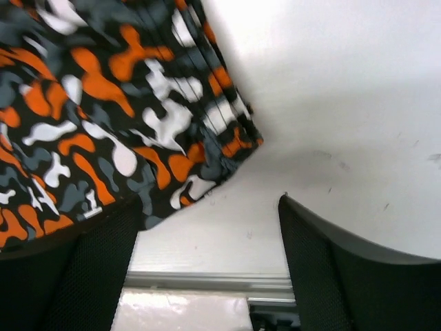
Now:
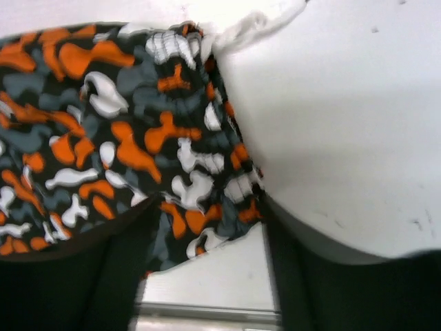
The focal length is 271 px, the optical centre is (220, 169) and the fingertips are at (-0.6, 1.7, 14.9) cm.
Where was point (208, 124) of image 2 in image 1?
[179, 38]
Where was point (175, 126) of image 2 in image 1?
[142, 46]
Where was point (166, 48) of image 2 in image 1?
out of view
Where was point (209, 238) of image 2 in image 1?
[193, 184]
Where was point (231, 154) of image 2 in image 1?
[209, 77]
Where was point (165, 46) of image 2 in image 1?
out of view
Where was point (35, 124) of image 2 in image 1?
[2, 73]
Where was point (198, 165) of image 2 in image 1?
[172, 91]
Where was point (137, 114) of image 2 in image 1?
[98, 35]
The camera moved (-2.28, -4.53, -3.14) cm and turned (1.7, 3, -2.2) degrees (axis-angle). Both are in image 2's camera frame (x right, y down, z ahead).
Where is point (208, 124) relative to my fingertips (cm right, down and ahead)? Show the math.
Match in image 1: (179, 38)
Lens distortion: small
Without the rotation = (179, 38) rotated by (-1.7, -3, 2.2) degrees = (170, 45)
Disparity in y = 45 − 124 = -79 px
Pixels from centre = 45 − 169 = -124 px
Depth = (focal length × move down − pixels from centre × move ahead) / disparity = (271 × (-4.53) − (-124) × (-3.14)) / (-79) = (-1227.63 − 389.36) / (-79) = -1616.99 / (-79) = 20.5 cm
Right of the camera = (x − centre x) × depth / focal length = (208 − 220) × 20.5 / 271 = -0.9 cm
Down from the camera = (y − centre y) × depth / focal length = (124 − 169) × 20.5 / 271 = -3.4 cm
Offset = (right, down, depth) − fingertips = (-0.9, -3.4, 20.5) − (-0.6, 1.7, 14.9) = (-0.3, -5.1, 5.6) cm
If I closed now, would that point be between the fingertips? no
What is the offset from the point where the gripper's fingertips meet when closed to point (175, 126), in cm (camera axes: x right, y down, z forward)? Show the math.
Match in image 1: (142, 46)
Lens distortion: small
Without the rotation = (142, 46) rotated by (-1.7, -3, 2.2) degrees = (132, 51)
Disparity in y = 51 − 126 = -75 px
Pixels from centre = 51 − 169 = -118 px
Depth = (focal length × move down − pixels from centre × move ahead) / disparity = (271 × (-4.53) − (-118) × (-3.14)) / (-75) = (-1227.63 − 370.52) / (-75) = -1598.15 / (-75) = 21.3 cm
Right of the camera = (x − centre x) × depth / focal length = (175 − 220) × 21.3 / 271 = -3.5 cm
Down from the camera = (y − centre y) × depth / focal length = (126 − 169) × 21.3 / 271 = -3.4 cm
Offset = (right, down, depth) − fingertips = (-3.5, -3.4, 21.3) − (-0.6, 1.7, 14.9) = (-2.9, -5.1, 6.4) cm
If I closed now, would that point be between the fingertips? no
